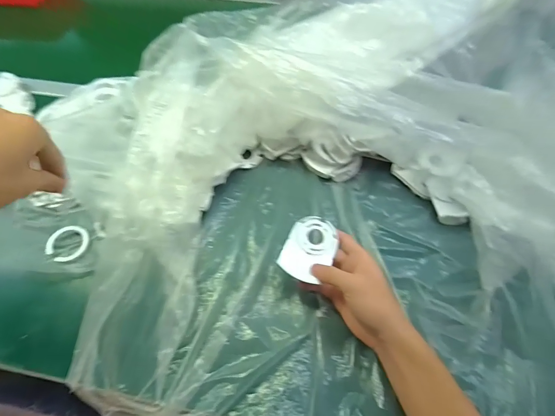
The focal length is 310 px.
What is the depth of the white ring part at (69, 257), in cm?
41.9
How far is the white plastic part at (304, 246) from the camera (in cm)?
37.0
